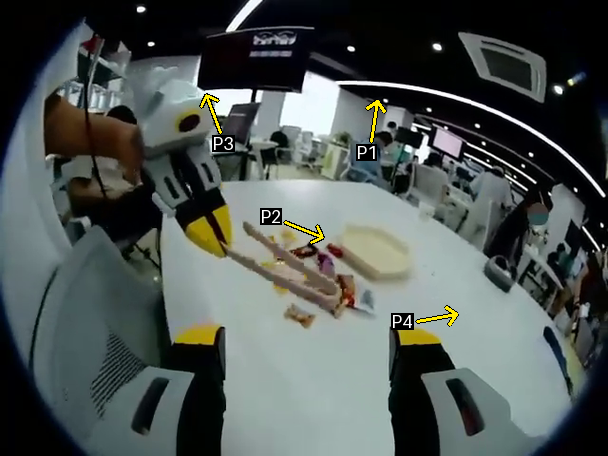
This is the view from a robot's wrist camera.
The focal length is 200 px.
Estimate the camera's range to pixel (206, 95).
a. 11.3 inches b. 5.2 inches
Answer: b.
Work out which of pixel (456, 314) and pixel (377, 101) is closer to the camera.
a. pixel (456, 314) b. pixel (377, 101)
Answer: a.
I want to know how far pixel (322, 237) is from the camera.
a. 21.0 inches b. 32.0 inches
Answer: a.
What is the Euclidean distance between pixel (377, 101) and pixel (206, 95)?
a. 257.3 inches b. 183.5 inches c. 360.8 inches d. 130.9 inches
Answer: a.
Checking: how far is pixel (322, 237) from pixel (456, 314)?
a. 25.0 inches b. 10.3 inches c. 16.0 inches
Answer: c.
